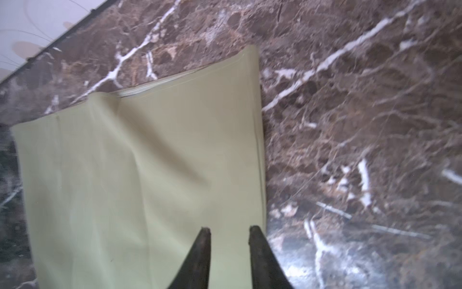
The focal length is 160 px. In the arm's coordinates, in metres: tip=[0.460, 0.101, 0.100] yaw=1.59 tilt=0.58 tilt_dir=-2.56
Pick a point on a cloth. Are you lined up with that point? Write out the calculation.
Cloth: at (140, 167)
Going straight down, the gripper lands at: (255, 194)
Gap right in the image ≈ -0.159 m
Gap up in the image ≈ 0.022 m
Image right, in the arm's axes = (cos(yaw), sin(yaw)) = (cos(1.59), sin(1.59)) = (-0.019, 1.000)
Image up, in the arm's axes = (-sin(yaw), cos(yaw)) = (-1.000, -0.019)
Move = gap right · image right + gap up · image up = -0.159 · (-0.019, 1.000) + 0.022 · (-1.000, -0.019) = (-0.019, -0.159) m
Goal = tip + move = (0.460, 0.101) + (-0.019, -0.159) = (0.441, -0.058) m
Distance to move = √((-0.019)² + (-0.159)²) = 0.160 m
Lined up (within 0.02 m)? 0.160 ≥ 0.02, so no
